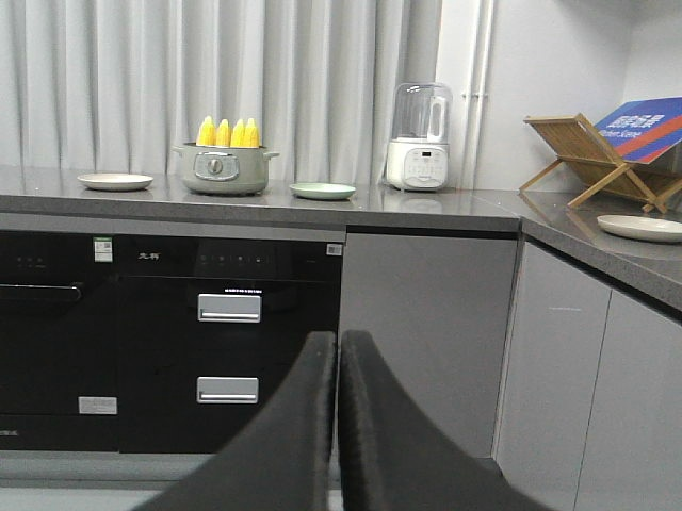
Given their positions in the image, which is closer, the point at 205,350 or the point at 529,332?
the point at 529,332

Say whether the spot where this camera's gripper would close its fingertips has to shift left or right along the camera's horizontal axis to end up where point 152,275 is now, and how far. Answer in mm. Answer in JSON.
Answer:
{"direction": "left", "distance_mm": 488}

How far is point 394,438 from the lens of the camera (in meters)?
0.07

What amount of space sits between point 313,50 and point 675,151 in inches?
47.94

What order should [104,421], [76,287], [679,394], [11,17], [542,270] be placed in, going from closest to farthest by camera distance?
[679,394] < [542,270] < [76,287] < [104,421] < [11,17]

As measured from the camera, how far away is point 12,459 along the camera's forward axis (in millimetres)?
1465

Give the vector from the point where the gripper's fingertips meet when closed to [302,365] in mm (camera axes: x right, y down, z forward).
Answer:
(-7, -6, -23)

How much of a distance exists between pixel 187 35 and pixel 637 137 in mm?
1502

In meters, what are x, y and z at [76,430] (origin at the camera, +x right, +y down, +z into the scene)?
(-0.726, 0.529, 1.456)

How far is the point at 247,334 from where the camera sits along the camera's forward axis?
1427 mm

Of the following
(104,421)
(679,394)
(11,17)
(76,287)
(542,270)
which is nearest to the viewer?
(679,394)

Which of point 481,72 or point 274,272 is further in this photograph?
point 481,72

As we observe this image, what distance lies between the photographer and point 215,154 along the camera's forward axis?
4.626 ft

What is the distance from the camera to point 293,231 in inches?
53.80

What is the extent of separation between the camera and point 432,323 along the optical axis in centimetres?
144.2

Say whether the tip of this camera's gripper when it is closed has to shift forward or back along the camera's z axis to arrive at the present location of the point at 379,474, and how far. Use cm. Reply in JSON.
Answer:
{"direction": "back", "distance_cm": 5.6}

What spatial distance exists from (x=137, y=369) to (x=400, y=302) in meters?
0.73

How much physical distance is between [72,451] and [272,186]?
96.4 centimetres

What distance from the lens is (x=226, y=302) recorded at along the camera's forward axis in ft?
4.60

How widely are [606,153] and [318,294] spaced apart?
3.001ft

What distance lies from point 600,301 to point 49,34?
6.226 feet

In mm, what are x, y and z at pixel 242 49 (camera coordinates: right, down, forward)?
(-346, -668, 1860)

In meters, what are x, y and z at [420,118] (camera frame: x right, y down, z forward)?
(0.276, -0.416, 1.822)

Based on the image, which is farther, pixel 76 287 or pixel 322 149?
pixel 322 149

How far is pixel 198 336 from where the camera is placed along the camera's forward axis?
1.42 metres

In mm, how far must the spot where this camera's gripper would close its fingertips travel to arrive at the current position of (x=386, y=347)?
1365

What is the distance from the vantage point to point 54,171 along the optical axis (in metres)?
1.81
